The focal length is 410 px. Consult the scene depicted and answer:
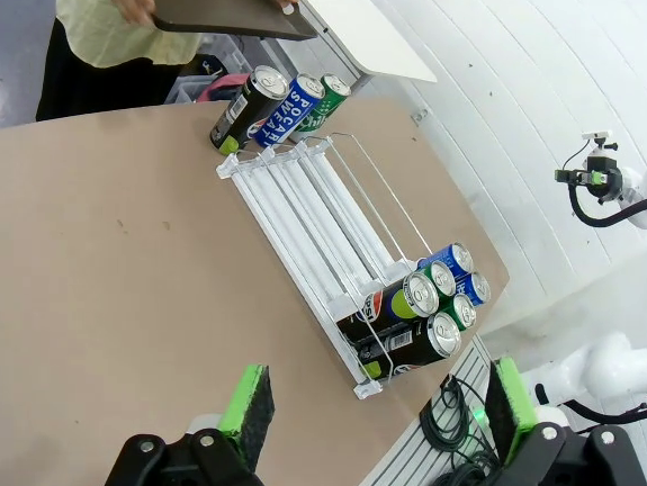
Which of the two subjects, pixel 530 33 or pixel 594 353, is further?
pixel 530 33

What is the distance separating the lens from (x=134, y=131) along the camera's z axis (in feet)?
1.62

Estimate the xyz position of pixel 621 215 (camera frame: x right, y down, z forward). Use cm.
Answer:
(62.6, -5.8, 69.4)

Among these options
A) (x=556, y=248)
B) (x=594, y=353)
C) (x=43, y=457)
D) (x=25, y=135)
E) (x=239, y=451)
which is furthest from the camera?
(x=556, y=248)

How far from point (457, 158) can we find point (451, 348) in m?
1.75

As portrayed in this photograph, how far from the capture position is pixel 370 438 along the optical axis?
1.675 feet

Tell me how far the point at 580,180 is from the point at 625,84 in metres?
1.21

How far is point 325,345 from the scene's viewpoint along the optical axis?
53.8 cm

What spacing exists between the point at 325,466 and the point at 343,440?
0.04m

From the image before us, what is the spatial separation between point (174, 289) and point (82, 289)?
0.11 m

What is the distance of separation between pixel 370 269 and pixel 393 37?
115.2 centimetres

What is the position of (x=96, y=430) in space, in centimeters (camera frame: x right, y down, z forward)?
(-21.4, 17.7, 31.5)

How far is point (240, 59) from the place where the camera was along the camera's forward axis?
6.608 feet

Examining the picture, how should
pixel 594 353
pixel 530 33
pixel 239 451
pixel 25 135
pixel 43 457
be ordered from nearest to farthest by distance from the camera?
1. pixel 239 451
2. pixel 43 457
3. pixel 25 135
4. pixel 594 353
5. pixel 530 33

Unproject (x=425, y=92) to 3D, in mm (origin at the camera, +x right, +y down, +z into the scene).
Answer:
(542, -792, 2011)

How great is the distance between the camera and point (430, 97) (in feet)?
6.57

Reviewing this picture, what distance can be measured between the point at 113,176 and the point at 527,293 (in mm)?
2036

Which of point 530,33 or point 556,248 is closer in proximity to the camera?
point 530,33

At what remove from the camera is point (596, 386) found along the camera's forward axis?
676 millimetres

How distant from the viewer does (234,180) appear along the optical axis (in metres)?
0.56

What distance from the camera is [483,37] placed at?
1727 mm

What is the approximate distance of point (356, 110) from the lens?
89.2 cm

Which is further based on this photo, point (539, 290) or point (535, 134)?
point (539, 290)
